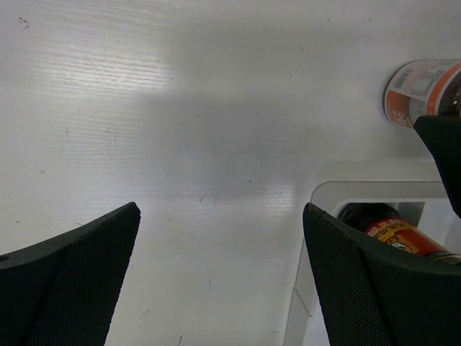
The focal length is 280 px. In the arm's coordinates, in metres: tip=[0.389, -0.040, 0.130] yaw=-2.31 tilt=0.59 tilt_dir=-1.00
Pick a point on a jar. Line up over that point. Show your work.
Jar: at (425, 88)
Going straight down, the gripper lands at: (202, 155)
Offset right in the image: about 0.171 m
Offset up in the image: about 0.060 m
Image right, in the arm's axes = (cos(yaw), sin(yaw)) = (cos(-2.31), sin(-2.31)) = (-0.674, -0.739)
Image up, in the arm's axes = (-sin(yaw), cos(yaw)) = (0.739, -0.674)
Move = offset right * image right + offset up * image up = 0.171 * (-0.674, -0.739) + 0.060 * (0.739, -0.674) = (-0.071, -0.167) m
New position = tip + move = (0.389, -0.040) + (-0.071, -0.167) = (0.318, -0.207) m
Length of the move = sqrt((-0.071)^2 + (-0.167)^2) = 0.181 m
Lined up before moving (within 0.02 m)? 0.181 >= 0.02, so no
